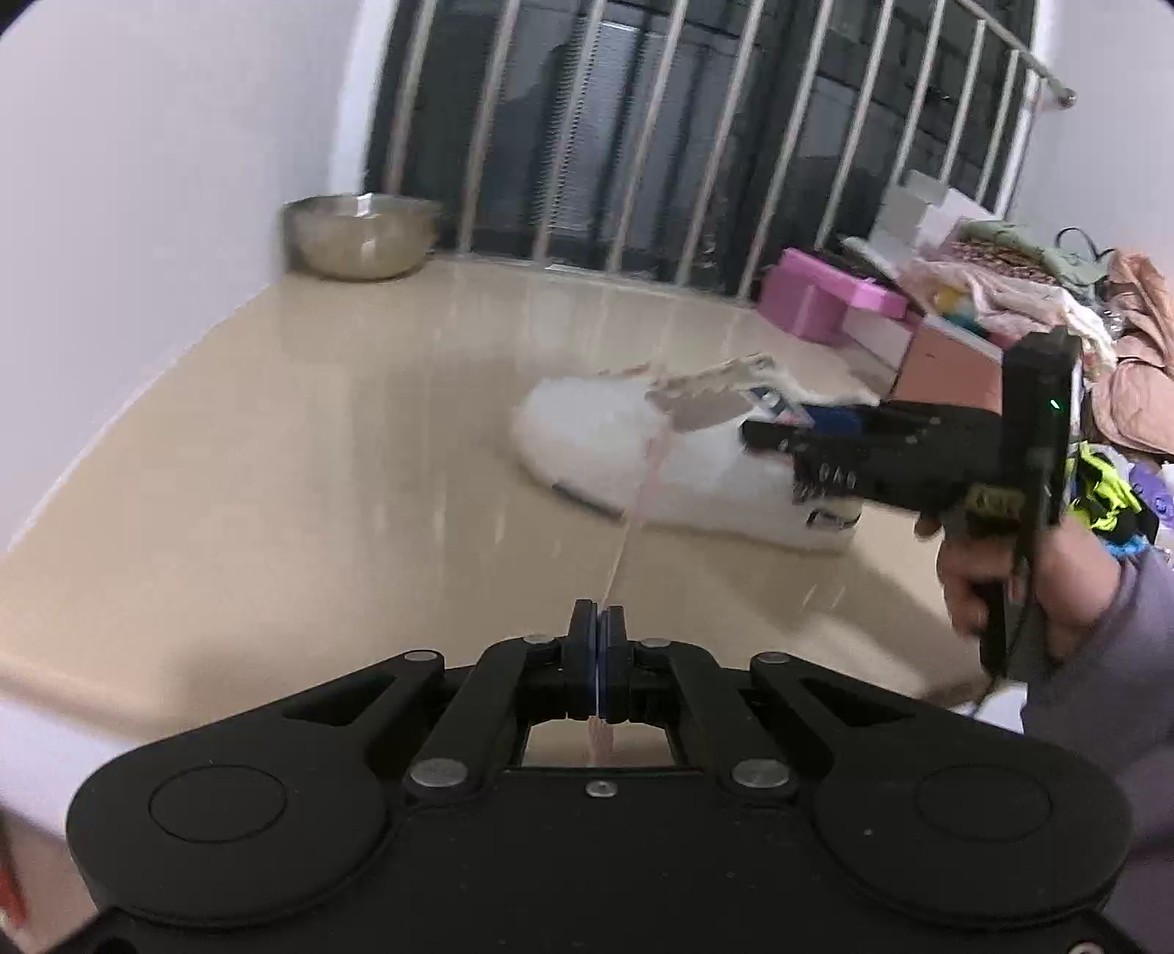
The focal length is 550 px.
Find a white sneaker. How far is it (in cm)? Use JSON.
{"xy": [585, 435], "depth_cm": 30.4}
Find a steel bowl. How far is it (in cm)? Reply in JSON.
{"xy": [373, 236], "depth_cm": 55.4}
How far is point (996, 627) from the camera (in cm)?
19.6
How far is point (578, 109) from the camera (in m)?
0.699
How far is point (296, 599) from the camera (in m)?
0.210
